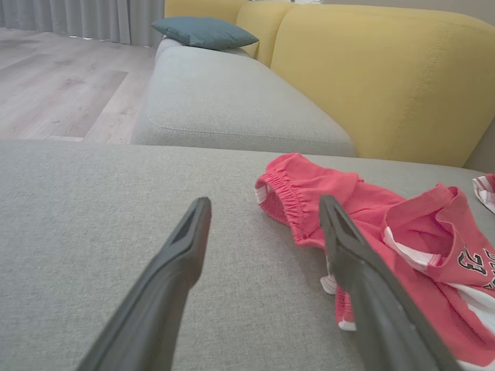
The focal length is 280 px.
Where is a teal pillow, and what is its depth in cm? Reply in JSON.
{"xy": [204, 32], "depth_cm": 151.8}
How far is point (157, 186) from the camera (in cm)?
31.7
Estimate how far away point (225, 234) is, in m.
0.266
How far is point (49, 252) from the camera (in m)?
0.216
